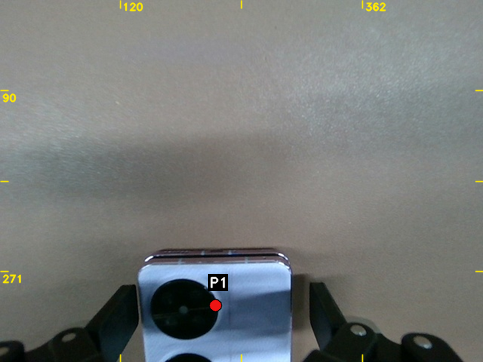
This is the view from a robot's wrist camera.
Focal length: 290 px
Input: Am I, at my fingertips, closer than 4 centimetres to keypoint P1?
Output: Yes.
